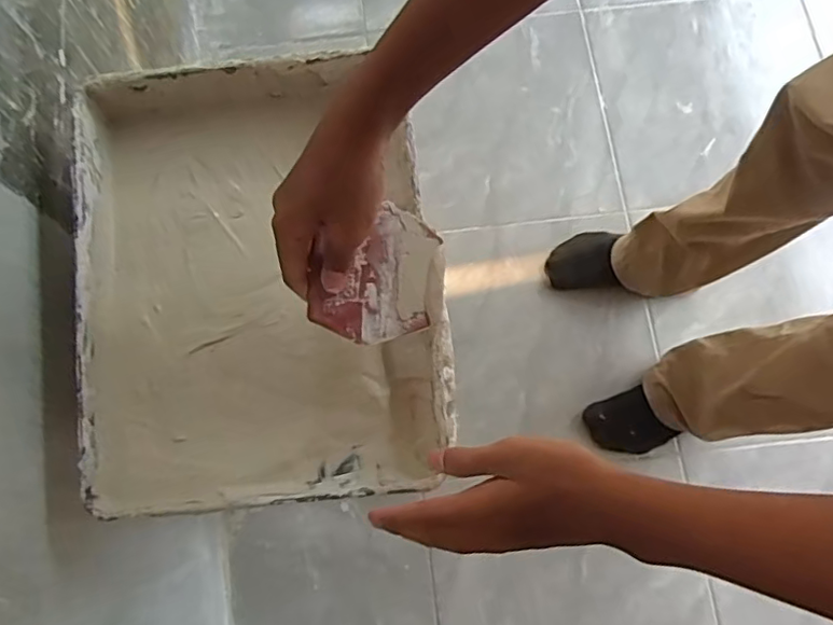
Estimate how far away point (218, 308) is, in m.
0.46
